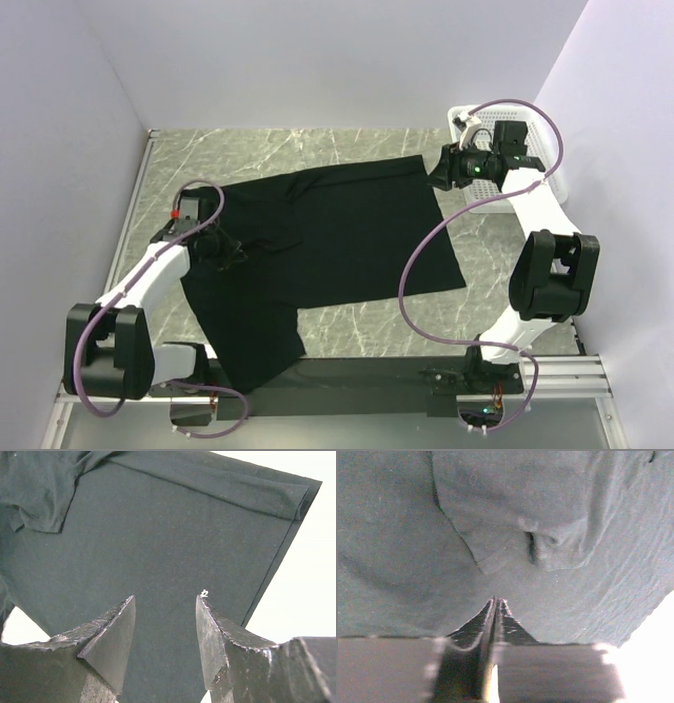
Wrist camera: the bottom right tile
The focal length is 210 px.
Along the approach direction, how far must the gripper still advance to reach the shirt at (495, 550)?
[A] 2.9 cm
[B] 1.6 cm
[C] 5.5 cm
C
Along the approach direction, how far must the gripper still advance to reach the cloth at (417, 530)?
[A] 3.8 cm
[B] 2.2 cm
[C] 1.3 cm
A
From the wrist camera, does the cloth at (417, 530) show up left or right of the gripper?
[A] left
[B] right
A
